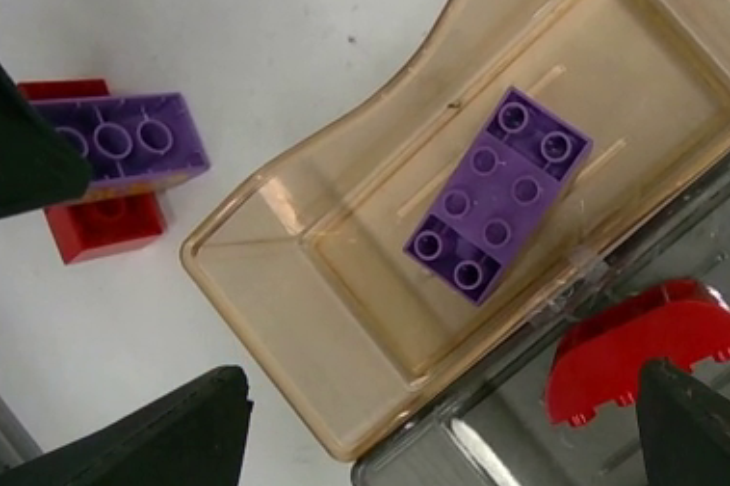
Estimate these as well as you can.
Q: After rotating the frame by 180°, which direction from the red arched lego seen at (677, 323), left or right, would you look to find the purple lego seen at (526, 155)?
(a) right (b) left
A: a
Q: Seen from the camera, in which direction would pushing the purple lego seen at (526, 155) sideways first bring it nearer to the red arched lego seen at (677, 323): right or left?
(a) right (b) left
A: a
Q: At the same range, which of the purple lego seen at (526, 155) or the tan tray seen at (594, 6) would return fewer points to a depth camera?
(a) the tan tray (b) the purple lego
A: b
